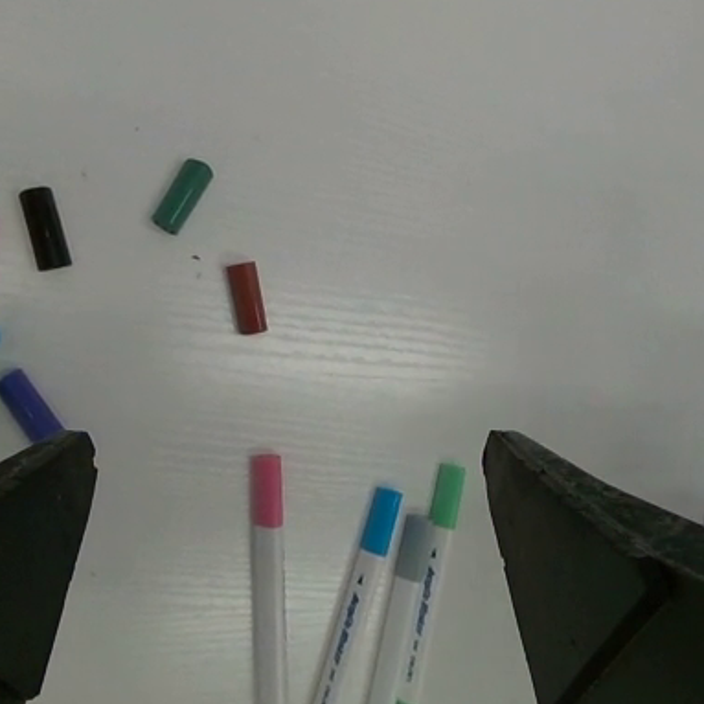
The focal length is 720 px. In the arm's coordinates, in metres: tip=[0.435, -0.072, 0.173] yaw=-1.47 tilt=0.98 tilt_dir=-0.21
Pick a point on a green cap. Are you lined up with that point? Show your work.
Green cap: pixel (451, 475)
Going straight down, the gripper lands at: (142, 414)
Gap right in the image ≈ 0.149 m
Gap up in the image ≈ -0.034 m
Image right, in the arm's axes = (cos(yaw), sin(yaw)) = (cos(-1.47), sin(-1.47)) = (0.101, -0.995)
Image up, in the arm's axes = (-sin(yaw), cos(yaw)) = (0.995, 0.101)
Move = gap right × image right + gap up × image up = 0.149 × (0.101, -0.995) + (-0.034) × (0.995, 0.101) = (-0.019, -0.152) m
Target = tip + move = (0.435, -0.072) + (-0.019, -0.152) = (0.416, -0.224) m
Length of the move = √((-0.019)² + (-0.152)²) = 0.153 m
Lined up (within 0.02 m)? 0.153 ≥ 0.02, so no
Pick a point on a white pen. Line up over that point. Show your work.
White pen: pixel (386, 502)
Going straight down, the gripper lands at: (142, 414)
Gap right in the image ≈ 0.112 m
Gap up in the image ≈ -0.044 m
Image right, in the arm's axes = (cos(yaw), sin(yaw)) = (cos(-1.47), sin(-1.47)) = (0.101, -0.995)
Image up, in the arm's axes = (-sin(yaw), cos(yaw)) = (0.995, 0.101)
Move = gap right × image right + gap up × image up = 0.112 × (0.101, -0.995) + (-0.044) × (0.995, 0.101) = (-0.032, -0.116) m
Target = tip + move = (0.435, -0.072) + (-0.032, -0.116) = (0.403, -0.188) m
Length of the move = √((-0.032)² + (-0.116)²) = 0.120 m
Already lined up (within 0.02 m)? 0.120 ≥ 0.02, so no
